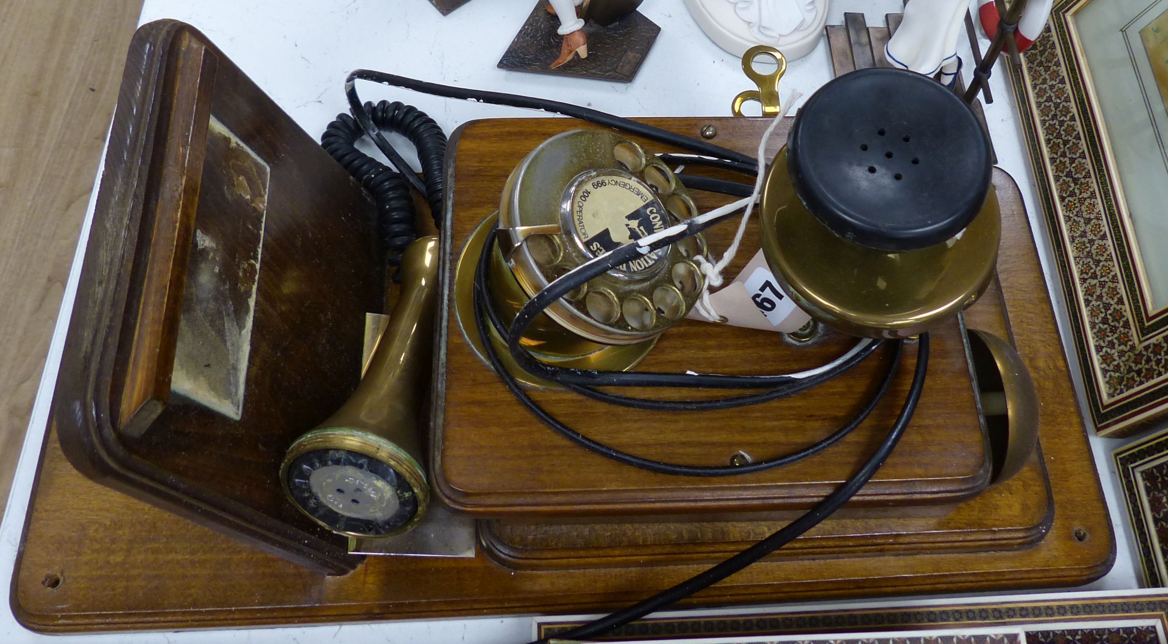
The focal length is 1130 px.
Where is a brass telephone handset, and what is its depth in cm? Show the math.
Location: (376, 423)
Endpoints: (341, 533), (437, 239)
Size in the image = √((437 − 341)² + (533 − 239)²) = 309 px
Real size ≈ 13.0 cm
Depth = focal length × real size / size in the image = 1130 × 13.0 / 309 = 47.5 cm
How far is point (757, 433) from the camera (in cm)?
46.8
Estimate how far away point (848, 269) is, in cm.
36.4
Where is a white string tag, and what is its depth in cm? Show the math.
Location: (756, 301)
Endpoints: (711, 293), (810, 316)
Size in the image = √((810 − 711)² + (316 − 293)²) = 102 px
Real size ≈ 4.1 cm
Depth = focal length × real size / size in the image = 1130 × 4.1 / 102 = 45.4 cm
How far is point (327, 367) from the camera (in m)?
0.519
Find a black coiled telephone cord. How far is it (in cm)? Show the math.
Location: (388, 178)
Endpoints: (376, 105), (400, 280)
Size in the image = √((400 − 376)² + (280 − 105)²) = 177 px
Real size ≈ 9.5 cm
Depth = focal length × real size / size in the image = 1130 × 9.5 / 177 = 60.6 cm
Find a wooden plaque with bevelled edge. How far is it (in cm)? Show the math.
Location: (486, 583)
Endpoints: (20, 583), (1091, 461)
Size in the image = √((1091 − 20)² + (583 − 461)²) = 1078 px
Real size ≈ 51.1 cm
Depth = focal length × real size / size in the image = 1130 × 51.1 / 1078 = 53.6 cm
